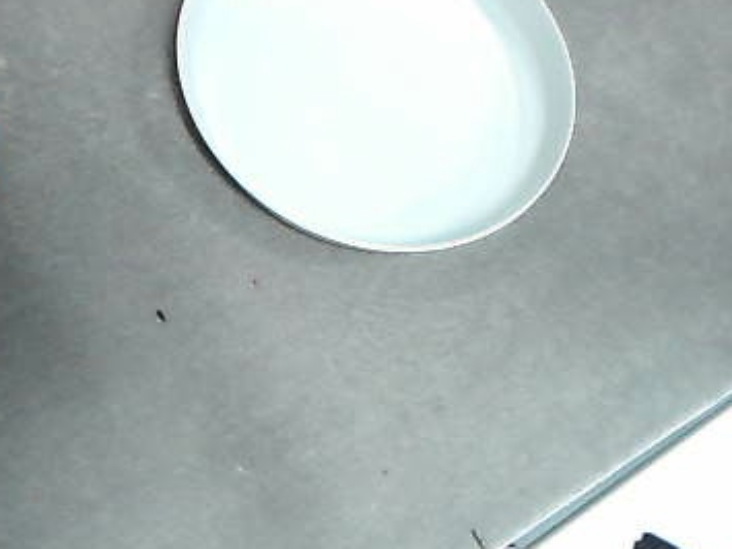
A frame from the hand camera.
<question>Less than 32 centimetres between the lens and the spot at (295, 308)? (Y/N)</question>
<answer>N.</answer>
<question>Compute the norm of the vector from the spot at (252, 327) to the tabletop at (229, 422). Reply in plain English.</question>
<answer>~4.2 centimetres</answer>
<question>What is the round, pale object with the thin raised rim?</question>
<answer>A shallow white dish or plate</answer>
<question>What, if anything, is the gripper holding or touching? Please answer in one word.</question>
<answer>Nothing</answer>
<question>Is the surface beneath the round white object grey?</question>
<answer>Yes, the surface is grey.</answer>
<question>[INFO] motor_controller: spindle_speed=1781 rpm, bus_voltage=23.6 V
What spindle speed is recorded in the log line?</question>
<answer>1781 rpm</answer>
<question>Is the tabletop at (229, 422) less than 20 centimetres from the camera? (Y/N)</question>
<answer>N.</answer>
